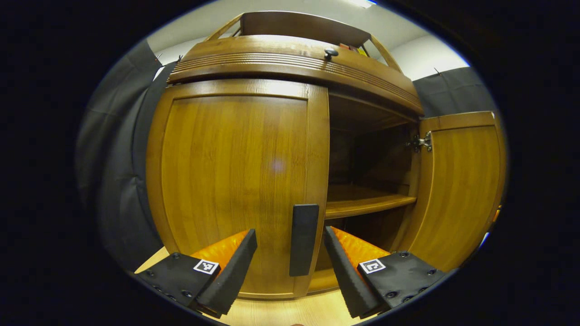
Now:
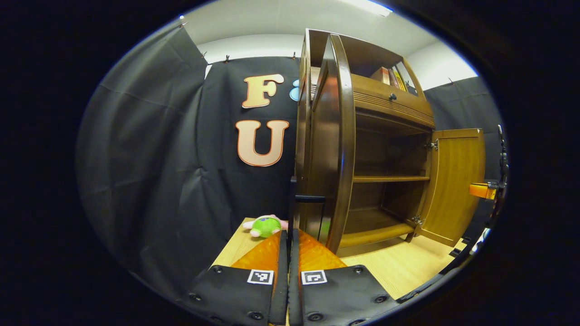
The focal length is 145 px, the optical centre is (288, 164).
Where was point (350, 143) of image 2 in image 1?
moved
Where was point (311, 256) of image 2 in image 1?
on the gripper
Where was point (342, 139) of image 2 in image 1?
moved
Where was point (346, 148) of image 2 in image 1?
moved
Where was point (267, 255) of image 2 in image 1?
on the gripper
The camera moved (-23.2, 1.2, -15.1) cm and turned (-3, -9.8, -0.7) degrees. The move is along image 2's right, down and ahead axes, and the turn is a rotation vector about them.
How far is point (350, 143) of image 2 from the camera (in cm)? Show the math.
Same point in image 1: it moved, so can't triangulate
Estimated depth ≈ 13.6 cm
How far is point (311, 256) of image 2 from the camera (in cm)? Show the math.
Same point in image 1: it moves with the camera, so can't triangulate
Estimated depth ≈ 8.4 cm
